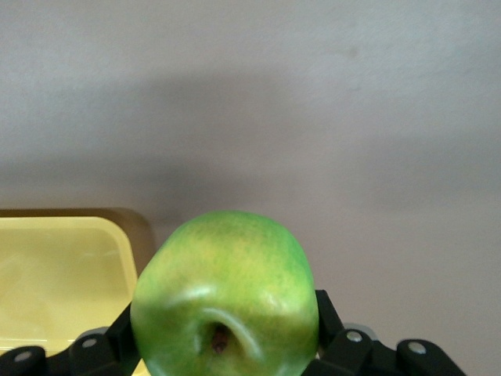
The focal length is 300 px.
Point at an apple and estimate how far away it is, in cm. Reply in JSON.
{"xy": [223, 305], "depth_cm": 10.4}
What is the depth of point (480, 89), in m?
0.287
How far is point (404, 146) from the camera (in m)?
0.312
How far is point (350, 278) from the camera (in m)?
0.376
